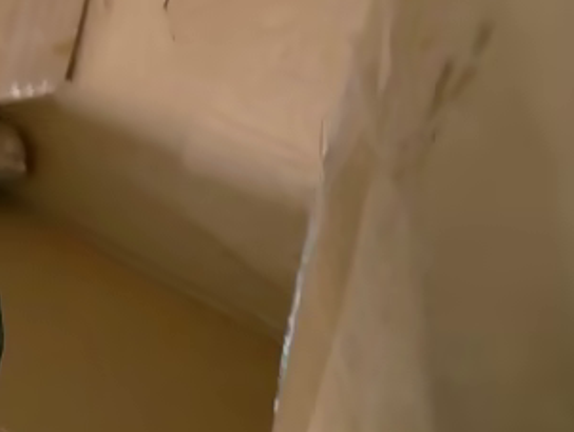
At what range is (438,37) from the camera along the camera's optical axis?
0.256 ft

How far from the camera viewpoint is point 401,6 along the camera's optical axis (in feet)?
0.299

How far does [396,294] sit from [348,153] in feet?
0.099

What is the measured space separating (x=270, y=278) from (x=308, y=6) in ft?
0.291

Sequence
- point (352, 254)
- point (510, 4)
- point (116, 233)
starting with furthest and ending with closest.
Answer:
point (116, 233) → point (352, 254) → point (510, 4)

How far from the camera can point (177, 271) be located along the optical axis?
0.269 m

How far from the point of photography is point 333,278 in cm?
10.6

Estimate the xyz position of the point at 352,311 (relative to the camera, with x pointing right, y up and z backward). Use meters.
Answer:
(0.008, -0.012, -0.094)

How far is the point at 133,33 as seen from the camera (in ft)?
0.833

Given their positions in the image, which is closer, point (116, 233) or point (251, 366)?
point (251, 366)

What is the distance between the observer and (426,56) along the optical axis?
81 mm

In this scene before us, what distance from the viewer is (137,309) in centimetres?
24.9

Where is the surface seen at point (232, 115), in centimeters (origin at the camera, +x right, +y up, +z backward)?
(-1.8, 3.3, -24.4)

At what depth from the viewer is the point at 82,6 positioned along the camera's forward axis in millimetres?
257

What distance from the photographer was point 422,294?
0.240 ft

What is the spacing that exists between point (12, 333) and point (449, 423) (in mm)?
183

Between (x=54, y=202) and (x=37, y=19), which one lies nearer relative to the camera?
(x=37, y=19)

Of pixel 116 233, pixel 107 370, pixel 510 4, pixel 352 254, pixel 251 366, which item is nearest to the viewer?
pixel 510 4

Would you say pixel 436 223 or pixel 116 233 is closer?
pixel 436 223

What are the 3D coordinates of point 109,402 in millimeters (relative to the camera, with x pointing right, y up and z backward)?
(-49, -51, -203)

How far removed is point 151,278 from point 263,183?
6.0cm

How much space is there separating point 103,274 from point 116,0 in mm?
97

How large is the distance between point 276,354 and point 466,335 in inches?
7.37
